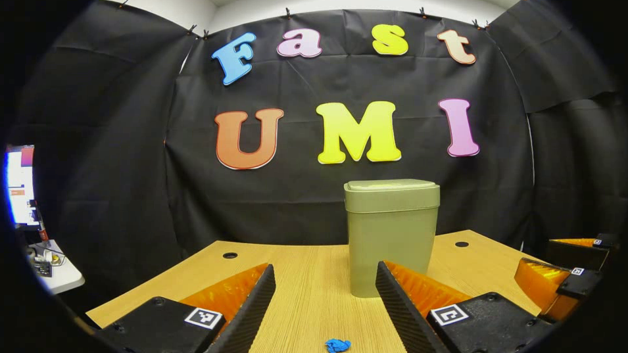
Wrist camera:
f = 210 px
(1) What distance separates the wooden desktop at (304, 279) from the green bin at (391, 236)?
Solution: It comes to 27.7 centimeters.
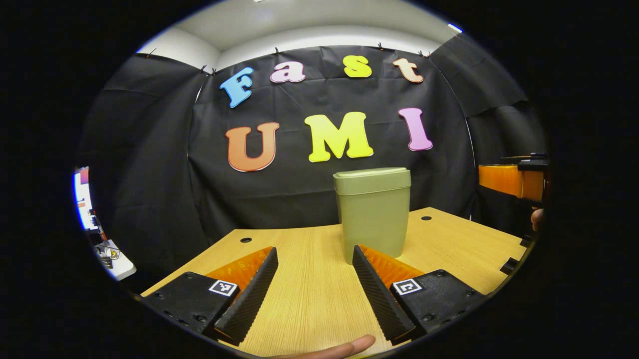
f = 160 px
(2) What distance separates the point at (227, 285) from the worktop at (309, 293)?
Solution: It comes to 30.3 centimeters.
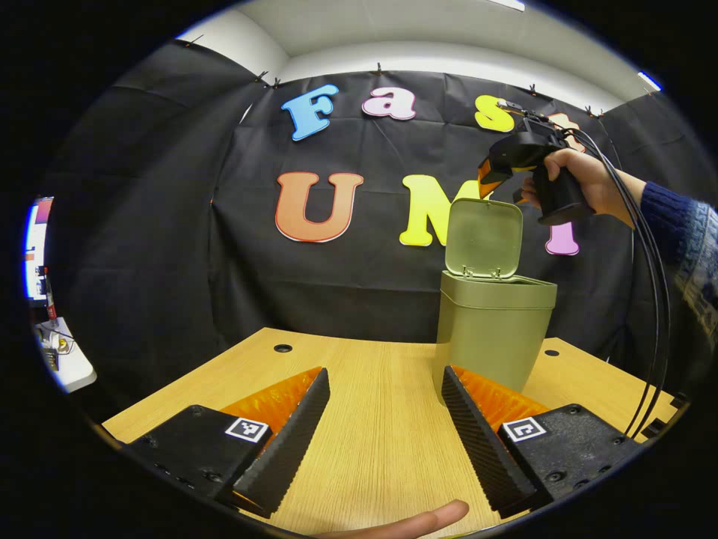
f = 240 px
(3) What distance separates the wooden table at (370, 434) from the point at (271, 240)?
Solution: It comes to 69.6 centimeters.
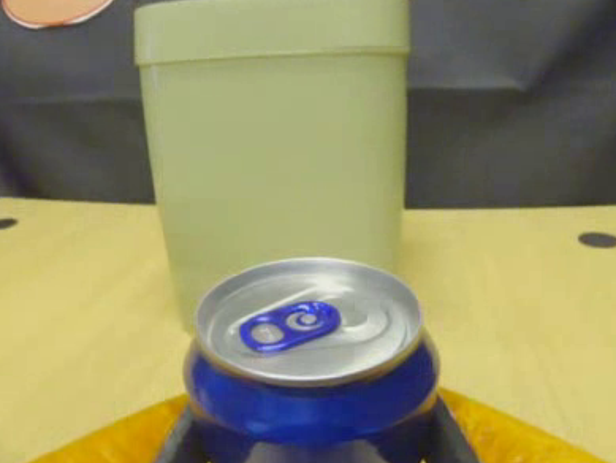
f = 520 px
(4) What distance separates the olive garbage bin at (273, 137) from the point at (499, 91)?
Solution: It comes to 49.5 centimeters.
